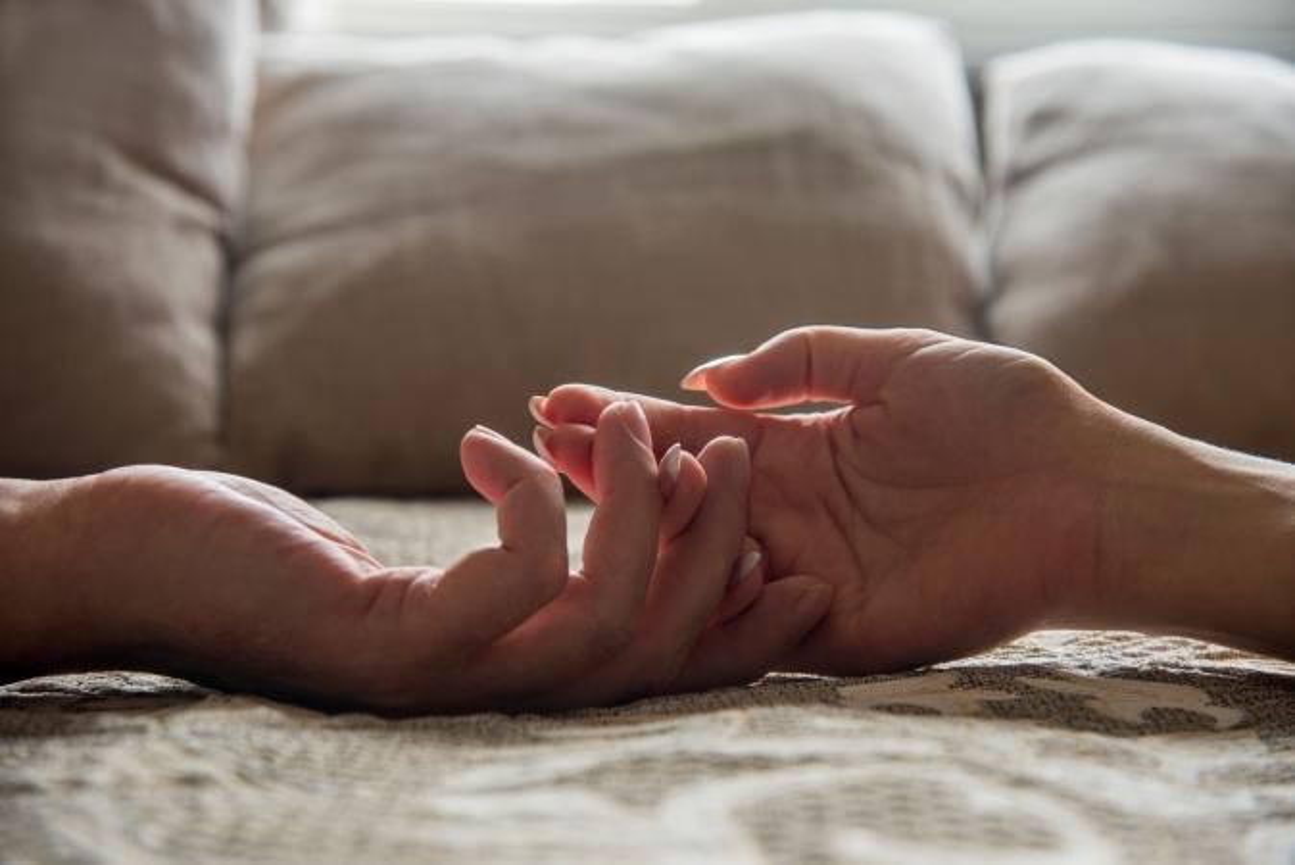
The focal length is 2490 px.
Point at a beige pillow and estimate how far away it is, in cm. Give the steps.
Pixel: (577, 222)
Endpoints: (237, 308), (969, 123)
Apparent size = √((969 - 237)² + (308 - 123)²) = 755 px
Actual size ≈ 58.0 cm
Depth = focal length · actual size / apparent size = 2490 · 58.0 / 755 = 191.3 cm
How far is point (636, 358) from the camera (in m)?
1.851
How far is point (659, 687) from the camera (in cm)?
115.5
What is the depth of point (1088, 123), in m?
2.050
